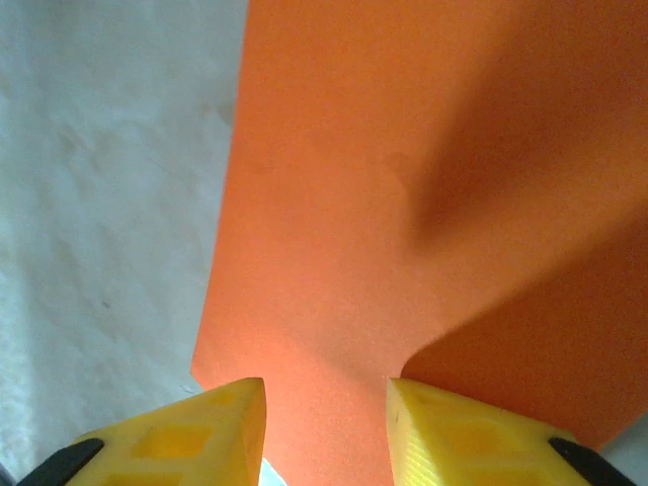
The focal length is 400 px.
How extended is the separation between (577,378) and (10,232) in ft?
0.867

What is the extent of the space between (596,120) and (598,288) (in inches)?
1.08

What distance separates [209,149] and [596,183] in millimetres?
96

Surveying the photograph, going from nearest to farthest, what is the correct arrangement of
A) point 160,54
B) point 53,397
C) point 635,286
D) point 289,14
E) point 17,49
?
point 635,286 → point 289,14 → point 160,54 → point 17,49 → point 53,397

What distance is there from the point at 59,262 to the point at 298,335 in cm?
14.6

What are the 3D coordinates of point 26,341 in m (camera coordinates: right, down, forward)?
(-0.181, 0.057, 0.240)

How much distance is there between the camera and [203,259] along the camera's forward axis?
12.9 centimetres

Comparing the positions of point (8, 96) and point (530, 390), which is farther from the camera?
point (8, 96)

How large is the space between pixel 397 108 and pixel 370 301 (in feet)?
0.140

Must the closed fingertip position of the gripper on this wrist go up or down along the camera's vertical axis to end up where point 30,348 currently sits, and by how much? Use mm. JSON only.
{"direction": "down", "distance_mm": 26}

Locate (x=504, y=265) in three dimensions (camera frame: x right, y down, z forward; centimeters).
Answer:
(3.4, 0.3, 7.4)

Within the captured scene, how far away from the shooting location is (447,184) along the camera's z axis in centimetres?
7.8

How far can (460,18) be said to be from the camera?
7.1cm

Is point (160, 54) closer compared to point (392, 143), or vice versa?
point (392, 143)

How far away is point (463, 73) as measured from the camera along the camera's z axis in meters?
0.073

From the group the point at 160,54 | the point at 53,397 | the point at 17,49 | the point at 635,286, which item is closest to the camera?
the point at 635,286

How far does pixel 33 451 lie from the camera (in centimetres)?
27.8

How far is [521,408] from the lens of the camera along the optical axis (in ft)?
0.254

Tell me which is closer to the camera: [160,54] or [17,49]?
[160,54]

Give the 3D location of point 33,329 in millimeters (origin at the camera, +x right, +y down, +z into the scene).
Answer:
(-168, 48, 229)

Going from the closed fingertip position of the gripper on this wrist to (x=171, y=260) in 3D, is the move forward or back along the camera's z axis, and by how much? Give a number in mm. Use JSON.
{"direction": "forward", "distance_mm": 46}

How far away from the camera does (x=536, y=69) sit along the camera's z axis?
0.066 m

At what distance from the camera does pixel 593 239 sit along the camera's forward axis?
6.6cm

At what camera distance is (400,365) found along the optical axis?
92 millimetres

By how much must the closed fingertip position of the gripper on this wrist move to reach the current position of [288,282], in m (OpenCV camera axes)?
(-0.010, -0.026, 0.015)

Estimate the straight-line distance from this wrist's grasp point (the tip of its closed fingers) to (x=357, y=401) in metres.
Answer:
0.013

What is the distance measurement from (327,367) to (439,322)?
0.036 meters
